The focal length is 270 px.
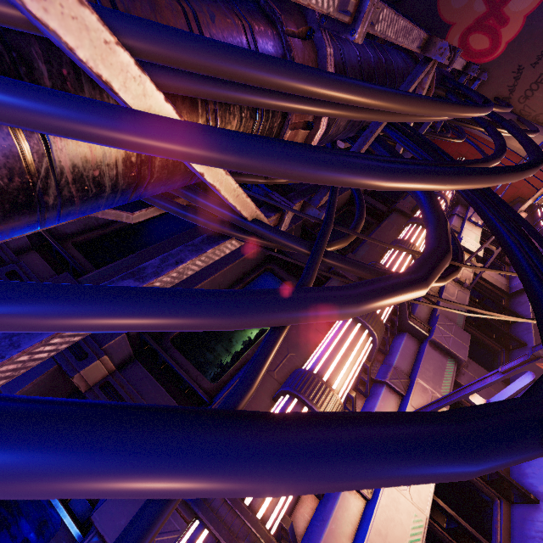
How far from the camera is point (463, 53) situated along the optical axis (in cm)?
1280

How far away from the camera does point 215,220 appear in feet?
8.44

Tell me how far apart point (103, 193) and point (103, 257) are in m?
4.91

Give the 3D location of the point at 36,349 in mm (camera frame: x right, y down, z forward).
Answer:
(-1365, 450, 1574)

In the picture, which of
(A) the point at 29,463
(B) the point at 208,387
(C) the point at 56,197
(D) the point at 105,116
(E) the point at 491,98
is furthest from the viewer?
(E) the point at 491,98

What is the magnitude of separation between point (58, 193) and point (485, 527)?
22.6 feet

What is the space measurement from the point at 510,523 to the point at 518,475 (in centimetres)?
81

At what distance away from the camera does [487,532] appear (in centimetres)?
423

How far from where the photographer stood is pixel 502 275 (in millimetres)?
10000

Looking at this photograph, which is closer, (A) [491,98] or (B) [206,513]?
(B) [206,513]

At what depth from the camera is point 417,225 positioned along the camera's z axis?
8109 millimetres

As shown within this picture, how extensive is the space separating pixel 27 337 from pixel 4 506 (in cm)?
330

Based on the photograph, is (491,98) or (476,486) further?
(491,98)

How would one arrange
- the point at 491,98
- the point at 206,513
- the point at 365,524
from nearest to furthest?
1. the point at 206,513
2. the point at 365,524
3. the point at 491,98

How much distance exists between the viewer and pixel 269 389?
4.07 m

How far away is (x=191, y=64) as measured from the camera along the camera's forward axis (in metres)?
1.11

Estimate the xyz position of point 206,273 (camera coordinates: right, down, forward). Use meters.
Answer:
(-1.26, 0.04, 5.25)

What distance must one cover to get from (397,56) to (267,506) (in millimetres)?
6599

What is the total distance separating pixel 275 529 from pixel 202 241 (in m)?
3.01

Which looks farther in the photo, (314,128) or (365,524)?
(365,524)

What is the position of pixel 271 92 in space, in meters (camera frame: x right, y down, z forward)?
(0.00, -1.06, 1.61)

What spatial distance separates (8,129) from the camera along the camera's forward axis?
1022mm

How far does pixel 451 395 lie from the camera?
12.1ft
